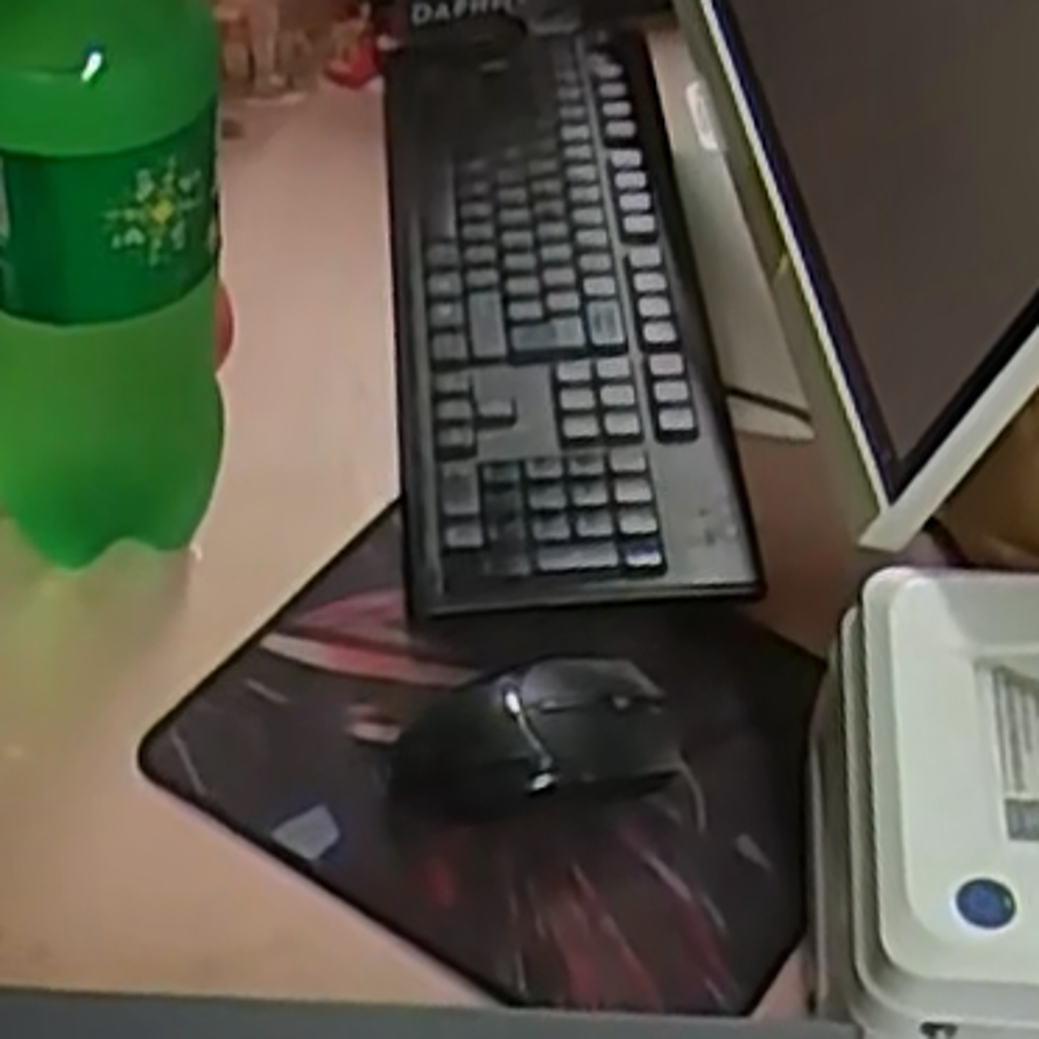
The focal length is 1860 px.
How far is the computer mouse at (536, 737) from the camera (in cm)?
75.5
